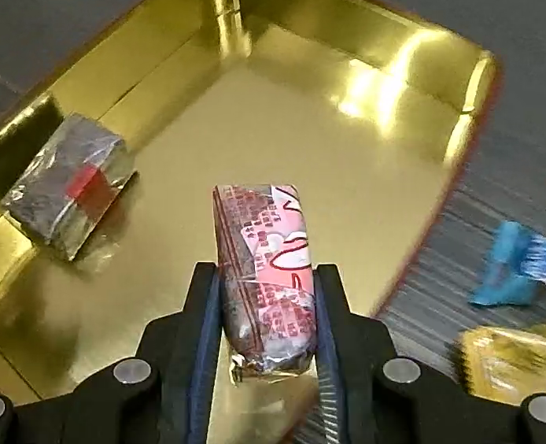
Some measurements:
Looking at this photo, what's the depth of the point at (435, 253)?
Around 20.8 centimetres

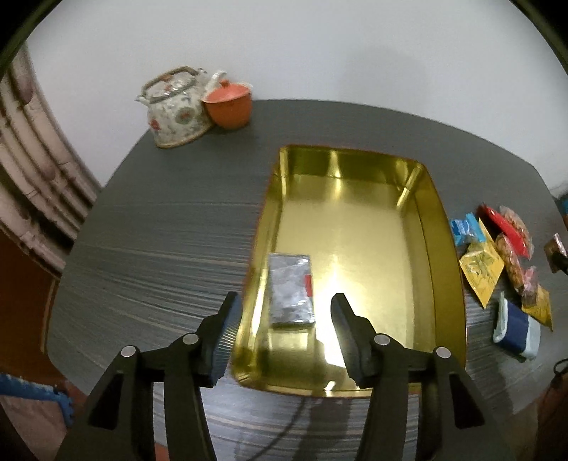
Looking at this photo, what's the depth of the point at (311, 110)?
Around 36.9 centimetres

